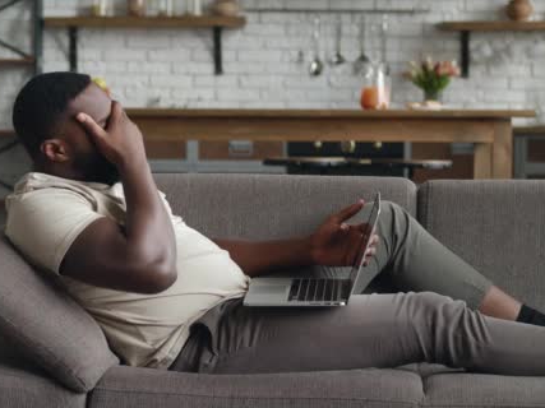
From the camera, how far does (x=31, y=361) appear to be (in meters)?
2.00

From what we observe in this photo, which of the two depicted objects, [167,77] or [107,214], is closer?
[107,214]

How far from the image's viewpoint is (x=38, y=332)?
1.89 metres

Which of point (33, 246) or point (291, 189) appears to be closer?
point (33, 246)

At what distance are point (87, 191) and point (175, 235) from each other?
21cm

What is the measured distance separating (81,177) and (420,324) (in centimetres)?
75

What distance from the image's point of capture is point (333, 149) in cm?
591

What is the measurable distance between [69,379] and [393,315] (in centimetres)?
65

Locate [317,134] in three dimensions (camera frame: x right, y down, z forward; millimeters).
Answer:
(223, -347, 5069)

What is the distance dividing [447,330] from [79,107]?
0.85 m

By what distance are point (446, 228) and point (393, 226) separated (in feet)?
0.74

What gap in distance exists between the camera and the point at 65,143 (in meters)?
2.00

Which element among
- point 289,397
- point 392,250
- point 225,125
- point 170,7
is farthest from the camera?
point 170,7

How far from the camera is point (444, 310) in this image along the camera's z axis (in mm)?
2040

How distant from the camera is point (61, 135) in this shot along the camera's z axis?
78.6 inches

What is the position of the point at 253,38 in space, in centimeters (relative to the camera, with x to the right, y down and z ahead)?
(-12, -102, 625)

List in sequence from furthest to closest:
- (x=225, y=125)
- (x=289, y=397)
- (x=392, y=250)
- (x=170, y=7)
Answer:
1. (x=170, y=7)
2. (x=225, y=125)
3. (x=392, y=250)
4. (x=289, y=397)

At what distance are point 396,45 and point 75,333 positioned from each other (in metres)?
4.68

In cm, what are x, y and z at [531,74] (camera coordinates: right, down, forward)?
(160, -80, 632)

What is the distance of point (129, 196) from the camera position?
1.92 m

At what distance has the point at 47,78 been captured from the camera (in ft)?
6.63

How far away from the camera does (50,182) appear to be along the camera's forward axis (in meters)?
2.00

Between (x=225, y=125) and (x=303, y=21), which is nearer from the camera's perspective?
(x=225, y=125)
